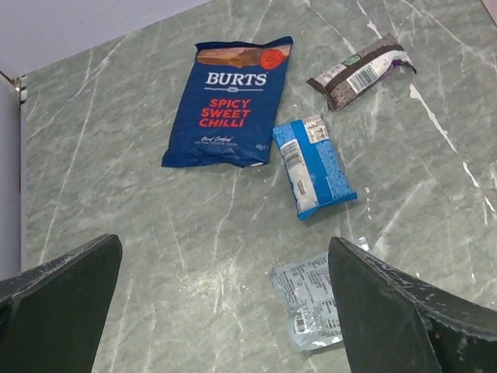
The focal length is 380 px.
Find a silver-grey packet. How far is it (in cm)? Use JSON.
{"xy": [309, 305], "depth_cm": 34.4}
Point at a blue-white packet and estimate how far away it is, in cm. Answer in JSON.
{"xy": [314, 168], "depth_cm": 40.1}
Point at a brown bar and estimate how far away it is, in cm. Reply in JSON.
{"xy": [360, 71], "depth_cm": 43.6}
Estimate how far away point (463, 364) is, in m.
0.066
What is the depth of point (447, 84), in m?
0.430
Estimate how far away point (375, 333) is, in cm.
10.6
